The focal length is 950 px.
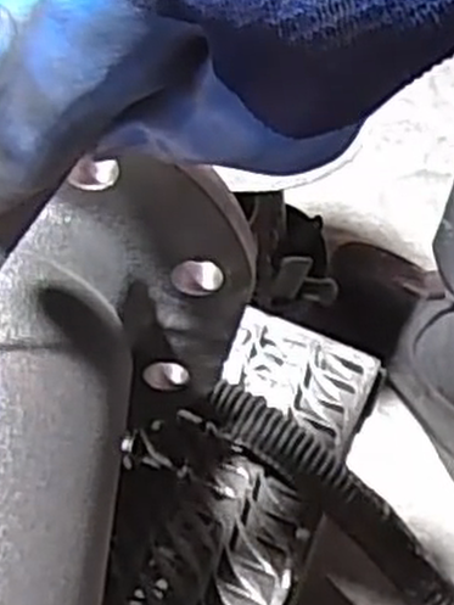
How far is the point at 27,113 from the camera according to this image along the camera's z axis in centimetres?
19.5

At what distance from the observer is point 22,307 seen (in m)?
0.28

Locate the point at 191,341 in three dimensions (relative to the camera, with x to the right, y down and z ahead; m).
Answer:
(-0.013, 0.014, 0.361)

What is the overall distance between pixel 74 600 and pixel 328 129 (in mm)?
141

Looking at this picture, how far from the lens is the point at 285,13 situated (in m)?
0.17

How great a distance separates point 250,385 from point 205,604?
10.2cm

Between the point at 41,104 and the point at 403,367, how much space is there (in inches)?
20.30

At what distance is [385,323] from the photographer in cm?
69.3

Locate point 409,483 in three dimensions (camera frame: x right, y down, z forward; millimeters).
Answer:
(124, 120, 677)

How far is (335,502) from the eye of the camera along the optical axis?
40.6 centimetres

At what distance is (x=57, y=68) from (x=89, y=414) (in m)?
0.13

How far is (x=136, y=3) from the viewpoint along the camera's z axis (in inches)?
6.66

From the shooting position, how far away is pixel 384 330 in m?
0.69

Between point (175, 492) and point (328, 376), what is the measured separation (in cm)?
9.1

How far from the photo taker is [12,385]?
0.27 m

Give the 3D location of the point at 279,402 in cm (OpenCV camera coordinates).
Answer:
(2.4, 4.5, 45.2)

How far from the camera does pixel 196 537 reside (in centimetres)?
41.1
